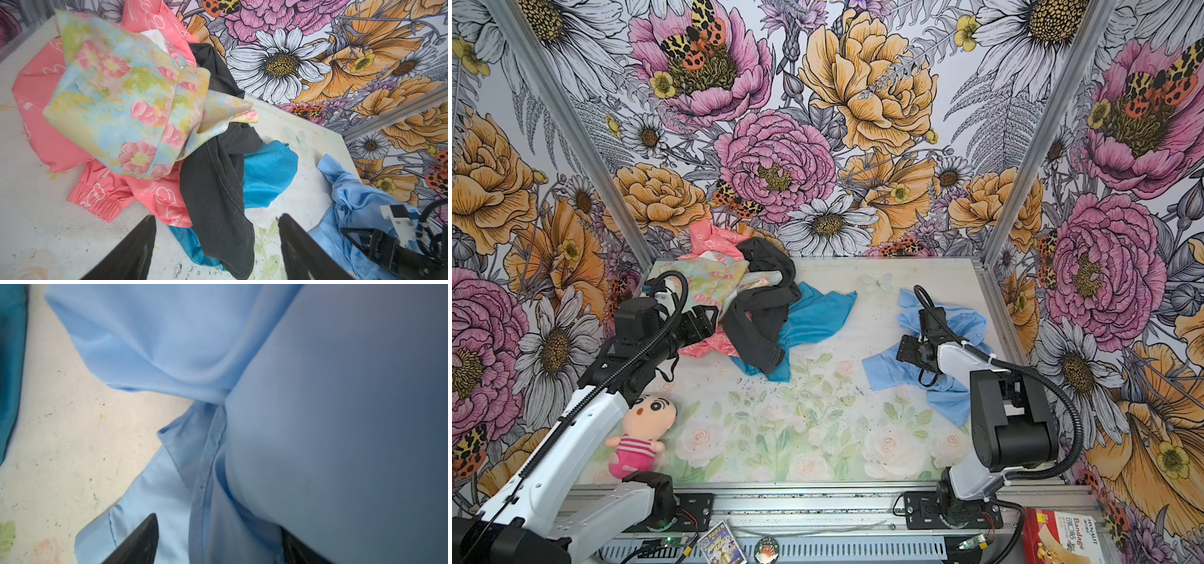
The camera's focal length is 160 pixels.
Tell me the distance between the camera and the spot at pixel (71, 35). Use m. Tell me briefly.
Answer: 0.199 m.
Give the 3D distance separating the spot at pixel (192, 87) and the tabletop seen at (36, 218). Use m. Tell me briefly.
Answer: Somewhere around 0.286 m.
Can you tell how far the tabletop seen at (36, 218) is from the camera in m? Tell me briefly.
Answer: Maybe 0.218 m.
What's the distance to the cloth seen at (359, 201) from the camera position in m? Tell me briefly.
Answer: Close to 0.459 m.
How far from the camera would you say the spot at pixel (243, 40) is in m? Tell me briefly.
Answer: 0.454 m or so.
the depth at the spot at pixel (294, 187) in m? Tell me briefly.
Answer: 0.465 m or so.
